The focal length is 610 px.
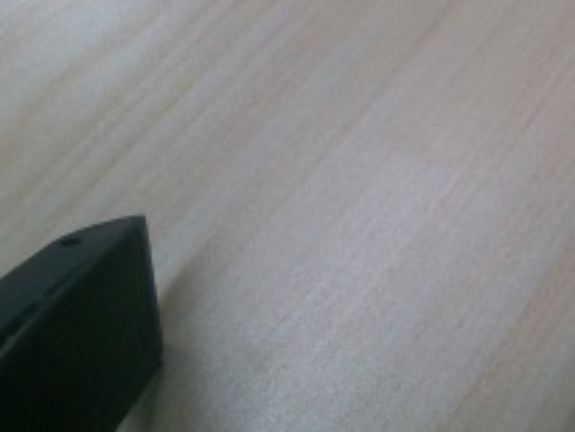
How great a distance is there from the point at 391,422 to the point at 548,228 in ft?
0.14

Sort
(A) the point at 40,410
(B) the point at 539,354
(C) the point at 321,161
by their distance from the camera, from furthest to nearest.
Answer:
(C) the point at 321,161 > (B) the point at 539,354 > (A) the point at 40,410

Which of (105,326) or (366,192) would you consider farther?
(366,192)

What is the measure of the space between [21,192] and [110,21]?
4.1cm

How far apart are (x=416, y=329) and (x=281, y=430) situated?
26mm

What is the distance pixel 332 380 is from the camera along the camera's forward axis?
0.10 m

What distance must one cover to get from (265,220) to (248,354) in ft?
0.08

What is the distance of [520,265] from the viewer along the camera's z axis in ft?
0.32

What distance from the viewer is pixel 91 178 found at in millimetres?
118

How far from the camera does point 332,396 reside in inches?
3.72

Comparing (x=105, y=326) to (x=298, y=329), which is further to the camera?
(x=298, y=329)

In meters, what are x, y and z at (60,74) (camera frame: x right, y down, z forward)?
(-0.044, -0.028, 0.130)

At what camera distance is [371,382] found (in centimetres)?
9.4

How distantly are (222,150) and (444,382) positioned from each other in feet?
0.19

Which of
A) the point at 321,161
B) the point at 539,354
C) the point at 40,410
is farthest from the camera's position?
the point at 321,161

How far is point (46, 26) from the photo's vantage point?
13.6cm

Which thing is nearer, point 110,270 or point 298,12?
point 110,270

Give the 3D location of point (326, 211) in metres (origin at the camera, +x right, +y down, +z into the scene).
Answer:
(0.007, -0.001, 0.108)

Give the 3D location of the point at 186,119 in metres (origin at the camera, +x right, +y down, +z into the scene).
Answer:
(-0.019, -0.019, 0.121)

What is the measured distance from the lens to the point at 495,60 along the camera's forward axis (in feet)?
0.39

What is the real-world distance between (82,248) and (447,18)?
8.7cm

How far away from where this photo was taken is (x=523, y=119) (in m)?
0.11

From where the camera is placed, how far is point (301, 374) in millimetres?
97
